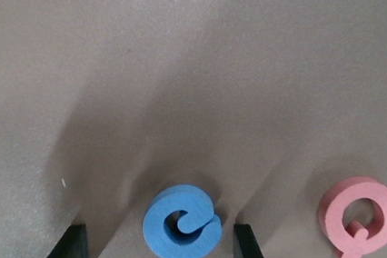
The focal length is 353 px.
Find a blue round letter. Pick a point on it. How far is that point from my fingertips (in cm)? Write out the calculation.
Where the fingertips would meet: pixel (159, 238), depth ≈ 16.4 cm
Blue round letter: pixel (181, 223), depth ≈ 14.5 cm
Ahead = object depth − fingertip depth = 14.5 − 16.4 = -1.9 cm
Right of the fingertips ≈ 1.0 cm
Down from the fingertips ≈ -1.3 cm
Distance = √(ahead² + right² + down²) = √((-1.9)² + 1.0² + (-1.3)²) = 2.5 cm
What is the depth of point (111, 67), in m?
0.14
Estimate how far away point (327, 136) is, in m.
0.15
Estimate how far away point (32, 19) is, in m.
0.14
